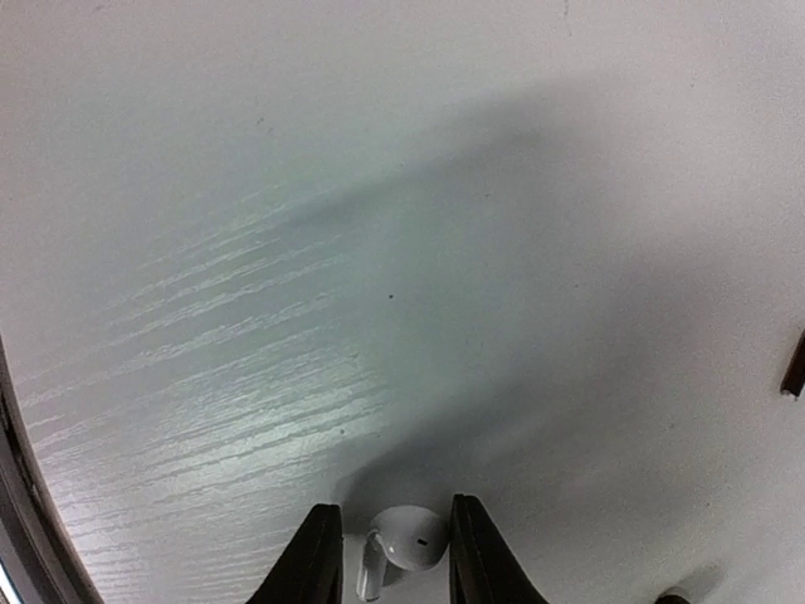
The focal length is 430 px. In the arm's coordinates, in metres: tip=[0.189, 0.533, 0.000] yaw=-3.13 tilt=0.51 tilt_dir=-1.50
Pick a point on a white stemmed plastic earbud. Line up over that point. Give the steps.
White stemmed plastic earbud: pixel (409, 537)
Spot straight below the gripper: (390, 523)
Error right in the picture: about 0.004 m
Error up in the picture: about -0.003 m
Picture right, in the arm's axes = (cos(yaw), sin(yaw)) = (cos(-3.13), sin(-3.13)) = (-1.000, -0.012)
Picture up, in the arm's axes = (-sin(yaw), cos(yaw)) = (0.012, -1.000)
Move = error right * picture right + error up * picture up = 0.004 * (-1.000, -0.012) + (-0.003) * (0.012, -1.000) = (-0.004, 0.003) m
Goal = tip + move = (0.189, 0.533) + (-0.004, 0.003) = (0.185, 0.536) m
Distance to move = sqrt((-0.004)^2 + 0.003^2) = 0.005 m
Lined up already (within 0.02 m)? 0.005 < 0.02, so yes
